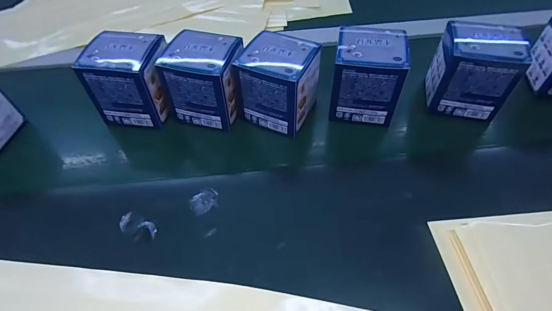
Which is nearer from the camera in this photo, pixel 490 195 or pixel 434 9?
pixel 490 195

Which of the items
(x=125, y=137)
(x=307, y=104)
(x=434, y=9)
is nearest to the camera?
(x=307, y=104)

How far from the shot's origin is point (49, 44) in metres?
0.537

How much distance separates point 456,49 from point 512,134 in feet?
0.804

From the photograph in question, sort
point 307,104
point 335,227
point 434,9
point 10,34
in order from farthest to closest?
point 434,9 > point 10,34 > point 307,104 > point 335,227

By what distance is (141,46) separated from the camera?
37.5 centimetres

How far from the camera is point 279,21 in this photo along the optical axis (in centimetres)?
56.6

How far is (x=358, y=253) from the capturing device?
305 millimetres

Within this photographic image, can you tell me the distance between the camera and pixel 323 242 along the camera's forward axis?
0.317 meters

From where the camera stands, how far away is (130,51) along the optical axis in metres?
0.368

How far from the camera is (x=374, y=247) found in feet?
1.001

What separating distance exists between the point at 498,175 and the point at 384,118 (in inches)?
7.54

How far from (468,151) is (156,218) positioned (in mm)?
415

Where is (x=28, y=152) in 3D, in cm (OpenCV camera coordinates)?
(-33.7, -0.4, 42.8)

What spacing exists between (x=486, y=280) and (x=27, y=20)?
813 millimetres

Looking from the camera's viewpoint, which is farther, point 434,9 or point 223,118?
point 434,9

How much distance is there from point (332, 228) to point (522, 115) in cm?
39.0

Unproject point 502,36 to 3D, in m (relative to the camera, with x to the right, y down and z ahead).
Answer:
(0.265, -0.138, 0.367)

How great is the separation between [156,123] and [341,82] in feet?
0.798

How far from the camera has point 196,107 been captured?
39.7 cm

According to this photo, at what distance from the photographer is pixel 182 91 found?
1.251 feet

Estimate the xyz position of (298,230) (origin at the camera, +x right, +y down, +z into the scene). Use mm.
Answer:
(23, 79, 330)

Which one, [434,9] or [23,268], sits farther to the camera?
[434,9]
